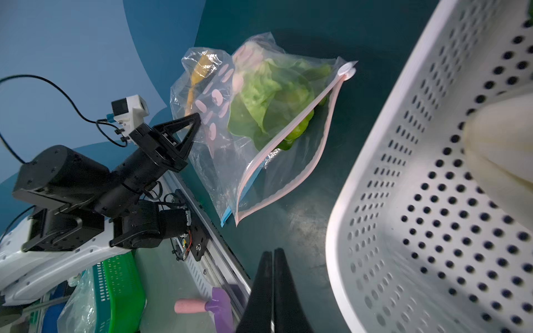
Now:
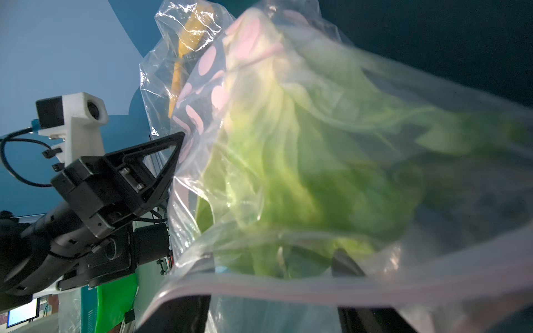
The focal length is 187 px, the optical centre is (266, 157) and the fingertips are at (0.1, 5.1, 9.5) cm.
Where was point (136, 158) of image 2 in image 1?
[170, 129]
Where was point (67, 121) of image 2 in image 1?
[130, 110]
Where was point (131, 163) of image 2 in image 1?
[168, 131]
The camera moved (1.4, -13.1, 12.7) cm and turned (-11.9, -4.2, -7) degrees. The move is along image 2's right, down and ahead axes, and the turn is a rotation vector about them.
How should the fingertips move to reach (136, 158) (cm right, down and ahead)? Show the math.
Match in image 1: (170, 129)
Lens distortion: small
With the camera's turn undone = (170, 129) rotated by (11.9, 4.2, 7) degrees = (188, 78)
Disparity in y = 78 − 158 = -80 px
Pixels from centre = 78 − 157 = -79 px
Depth = (focal length × move down − pixels from centre × move ahead) ÷ disparity = (187 × (-13.1) − (-79) × 12.7) ÷ (-80) = (-2449.7 − (-1003.3)) ÷ (-80) = -1446.4 ÷ (-80) = 18.1 cm
Right of the camera = (x − centre x) × depth ÷ focal length = (136 − 266) × 18.1 ÷ 187 = -12.6 cm
Down from the camera = (y − centre y) × depth ÷ focal length = (158 − 157) × 18.1 ÷ 187 = 0.1 cm
Offset = (right, down, depth) − fingertips = (-12.6, 0.1, 18.1) − (0.1, 5.1, 9.5) = (-12.7, -5.0, 8.6) cm
Between the fingers? no
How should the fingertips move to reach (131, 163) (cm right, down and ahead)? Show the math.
Match in image 1: (168, 131)
Lens distortion: small
With the camera's turn undone = (168, 131) rotated by (11.9, 4.2, 7) degrees = (186, 80)
Disparity in y = 80 − 163 = -83 px
Pixels from centre = 80 − 157 = -77 px
Depth = (focal length × move down − pixels from centre × move ahead) ÷ disparity = (187 × (-13.1) − (-77) × 12.7) ÷ (-83) = (-2449.7 − (-977.9)) ÷ (-83) = -1471.8 ÷ (-83) = 17.7 cm
Right of the camera = (x − centre x) × depth ÷ focal length = (131 − 266) × 17.7 ÷ 187 = -12.8 cm
Down from the camera = (y − centre y) × depth ÷ focal length = (163 − 157) × 17.7 ÷ 187 = 0.6 cm
Offset = (right, down, depth) − fingertips = (-12.8, 0.6, 17.7) − (0.1, 5.1, 9.5) = (-12.9, -4.5, 8.2) cm
Between the fingers? no
